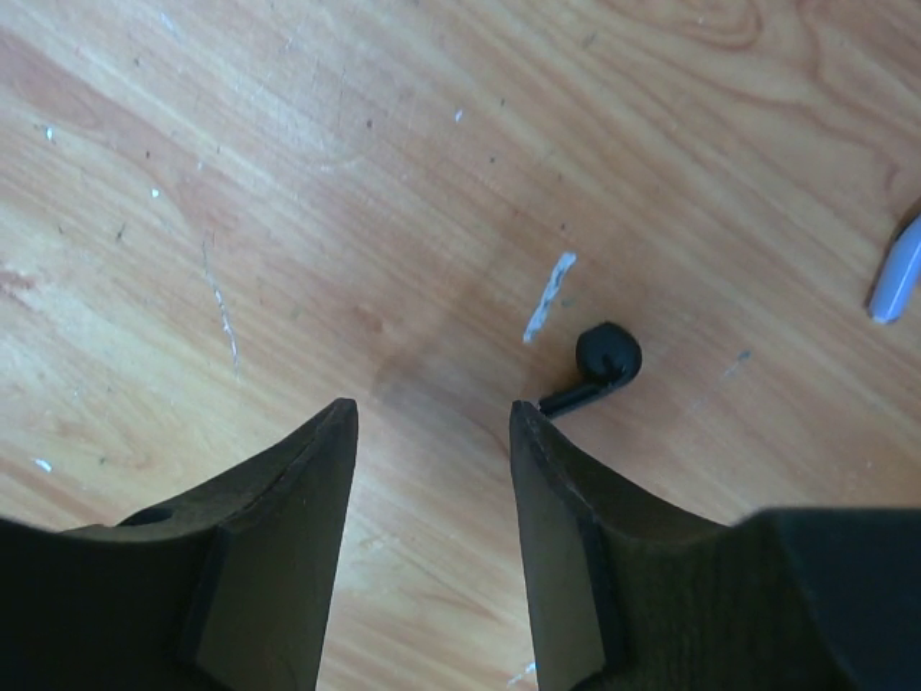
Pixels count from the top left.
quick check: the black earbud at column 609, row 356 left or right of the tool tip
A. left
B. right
B.
